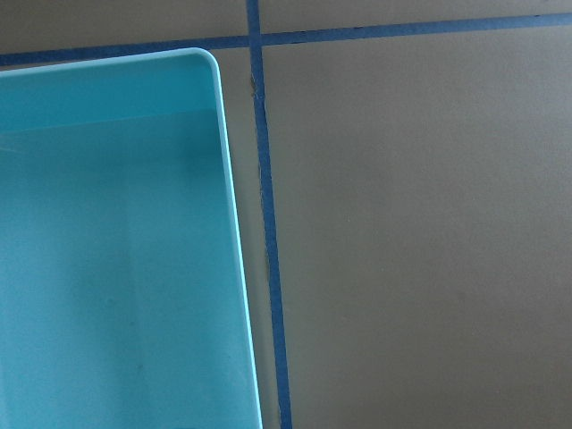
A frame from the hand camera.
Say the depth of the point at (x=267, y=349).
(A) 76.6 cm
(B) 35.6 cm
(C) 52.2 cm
B
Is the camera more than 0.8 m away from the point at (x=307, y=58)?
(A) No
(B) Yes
A
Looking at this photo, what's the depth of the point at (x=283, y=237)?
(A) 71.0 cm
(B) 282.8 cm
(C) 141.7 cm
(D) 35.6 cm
D
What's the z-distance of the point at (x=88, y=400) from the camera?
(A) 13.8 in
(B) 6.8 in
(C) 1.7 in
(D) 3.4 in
A
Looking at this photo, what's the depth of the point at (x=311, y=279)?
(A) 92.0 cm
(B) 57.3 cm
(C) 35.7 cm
C
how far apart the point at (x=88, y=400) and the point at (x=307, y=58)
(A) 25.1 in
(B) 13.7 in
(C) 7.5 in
B
